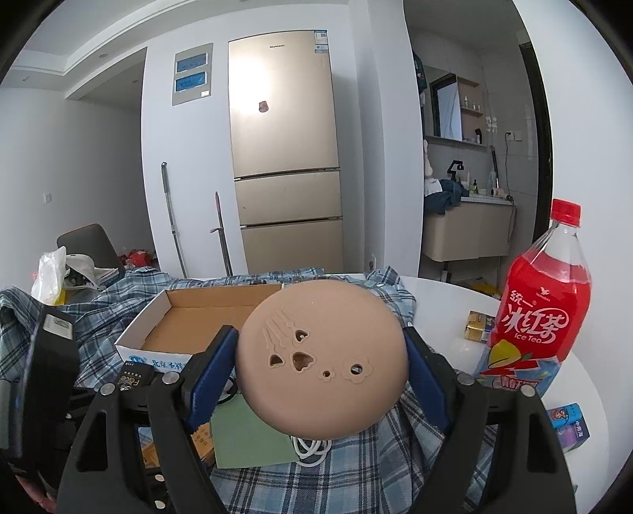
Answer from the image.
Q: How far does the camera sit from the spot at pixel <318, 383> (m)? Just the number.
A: 0.083
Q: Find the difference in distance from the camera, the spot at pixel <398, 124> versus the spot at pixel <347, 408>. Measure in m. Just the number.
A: 1.022
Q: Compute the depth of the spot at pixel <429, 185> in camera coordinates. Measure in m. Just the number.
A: 1.247
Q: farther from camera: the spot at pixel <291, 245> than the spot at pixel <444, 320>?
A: yes
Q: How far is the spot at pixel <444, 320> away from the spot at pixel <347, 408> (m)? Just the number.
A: 0.335
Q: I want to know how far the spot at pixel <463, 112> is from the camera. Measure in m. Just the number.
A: 1.402
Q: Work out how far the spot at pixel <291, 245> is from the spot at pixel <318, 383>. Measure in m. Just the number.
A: 1.172
